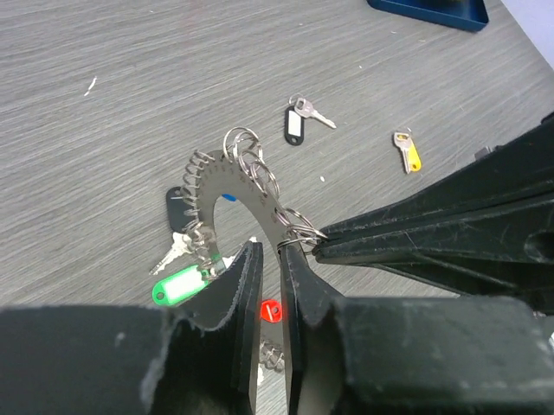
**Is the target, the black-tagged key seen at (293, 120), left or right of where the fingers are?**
right

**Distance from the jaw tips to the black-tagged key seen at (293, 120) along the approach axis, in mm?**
227

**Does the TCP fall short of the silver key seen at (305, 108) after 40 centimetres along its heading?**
no

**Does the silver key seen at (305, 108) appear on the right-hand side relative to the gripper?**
yes

